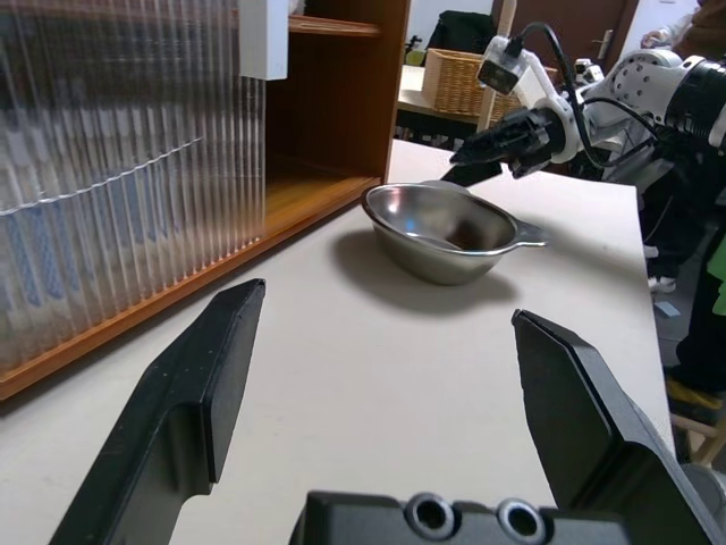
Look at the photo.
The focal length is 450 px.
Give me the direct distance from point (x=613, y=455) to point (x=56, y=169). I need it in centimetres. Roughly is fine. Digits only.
22
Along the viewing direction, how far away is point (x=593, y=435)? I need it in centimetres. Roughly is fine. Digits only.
7
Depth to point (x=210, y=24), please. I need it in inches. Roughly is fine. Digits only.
9
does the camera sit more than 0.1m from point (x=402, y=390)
yes
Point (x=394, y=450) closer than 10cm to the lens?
no
